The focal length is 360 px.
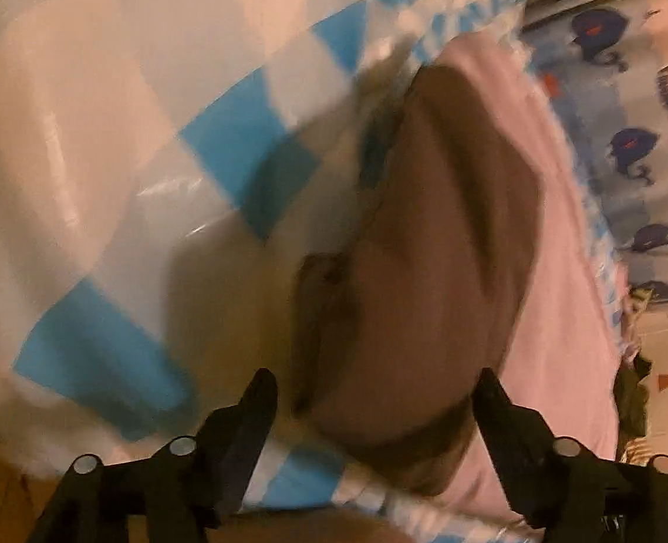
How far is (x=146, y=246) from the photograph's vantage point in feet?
0.34

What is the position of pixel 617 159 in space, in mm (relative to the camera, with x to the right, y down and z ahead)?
(1000, -419, 959)

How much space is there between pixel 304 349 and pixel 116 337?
0.07 meters

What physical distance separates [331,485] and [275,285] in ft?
0.32

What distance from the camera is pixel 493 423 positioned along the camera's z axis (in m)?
0.09

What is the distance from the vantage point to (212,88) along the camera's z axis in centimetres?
11.3

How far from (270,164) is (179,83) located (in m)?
0.05

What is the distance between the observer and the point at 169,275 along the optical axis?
11.0 cm

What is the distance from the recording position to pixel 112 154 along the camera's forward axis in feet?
0.29

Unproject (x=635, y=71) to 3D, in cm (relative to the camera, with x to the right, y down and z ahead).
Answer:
(91.0, -64.7, 69.9)

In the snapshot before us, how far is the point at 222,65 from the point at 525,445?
153mm

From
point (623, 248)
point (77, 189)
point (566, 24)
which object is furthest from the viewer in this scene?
point (623, 248)

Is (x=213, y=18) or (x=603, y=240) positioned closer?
(x=213, y=18)

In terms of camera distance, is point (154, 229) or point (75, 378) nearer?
point (75, 378)

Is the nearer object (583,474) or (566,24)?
(583,474)

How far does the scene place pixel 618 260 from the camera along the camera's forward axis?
119.4 centimetres

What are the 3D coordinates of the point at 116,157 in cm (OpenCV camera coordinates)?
(-6.6, -3.4, 9.0)

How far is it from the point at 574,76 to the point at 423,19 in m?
0.91

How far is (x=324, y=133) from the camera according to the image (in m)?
0.17

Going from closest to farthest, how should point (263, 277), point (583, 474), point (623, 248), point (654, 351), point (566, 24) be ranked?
point (583, 474)
point (263, 277)
point (566, 24)
point (623, 248)
point (654, 351)

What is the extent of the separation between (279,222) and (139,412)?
9.1 centimetres

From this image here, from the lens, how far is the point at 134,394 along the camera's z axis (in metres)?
0.10

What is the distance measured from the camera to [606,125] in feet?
2.93
